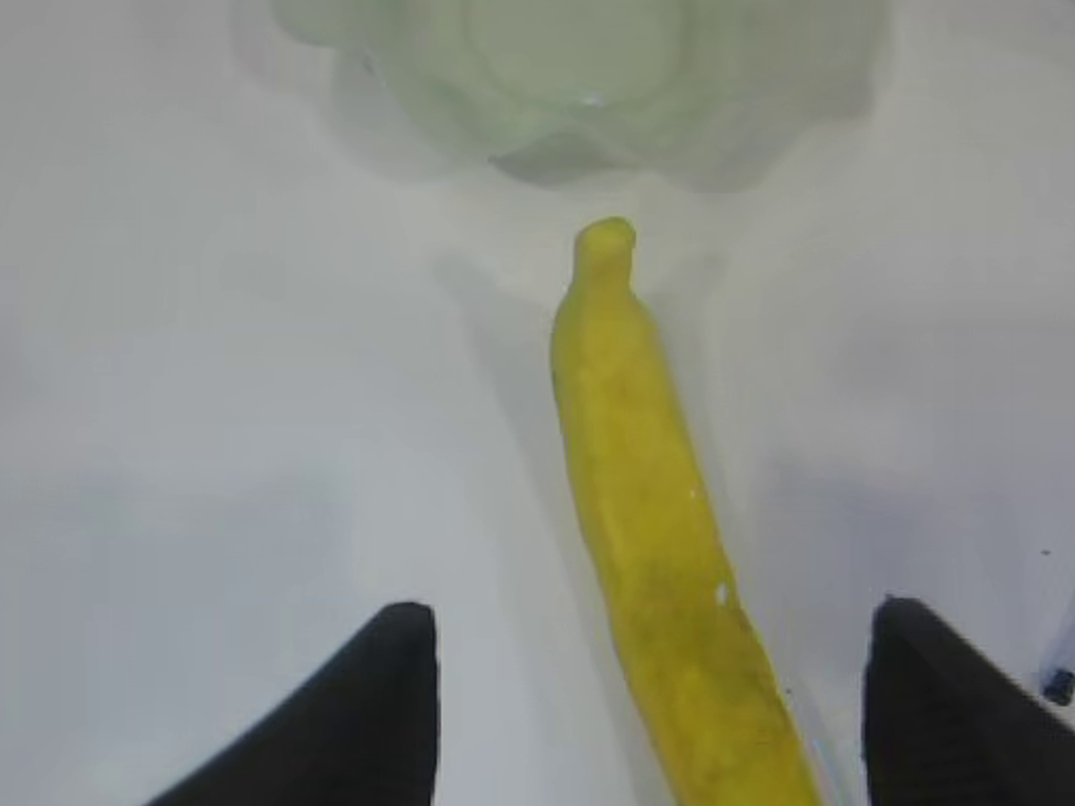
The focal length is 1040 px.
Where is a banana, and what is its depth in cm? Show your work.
Position in the image: (696, 662)
Edge pixels: (608, 618), (733, 577)
Span in the image = √((733 - 608)² + (618 - 577)²) = 132 px
Actual span ≈ 3.8 cm
Distance from the camera = focal length × actual span / span in the image = 1040 × 3.8 / 132 = 29.9 cm
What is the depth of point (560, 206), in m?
0.382
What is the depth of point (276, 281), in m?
0.361
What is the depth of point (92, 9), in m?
0.399
